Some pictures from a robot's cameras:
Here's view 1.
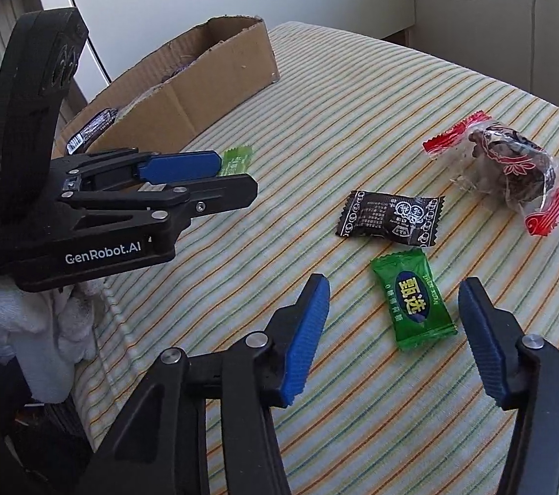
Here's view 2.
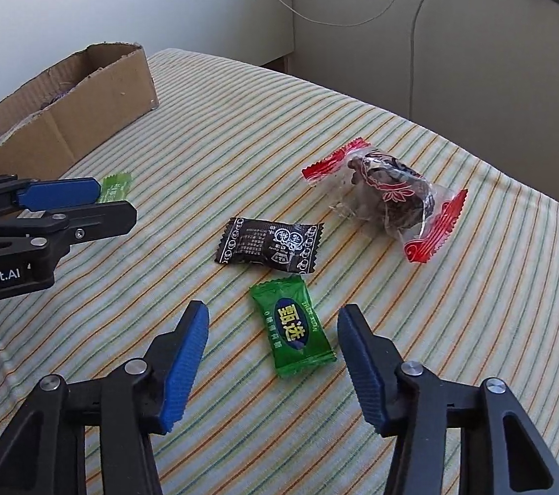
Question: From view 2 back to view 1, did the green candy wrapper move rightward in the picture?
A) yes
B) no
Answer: A

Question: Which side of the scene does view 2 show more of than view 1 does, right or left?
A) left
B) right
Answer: B

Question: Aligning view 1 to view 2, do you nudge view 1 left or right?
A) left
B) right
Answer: A

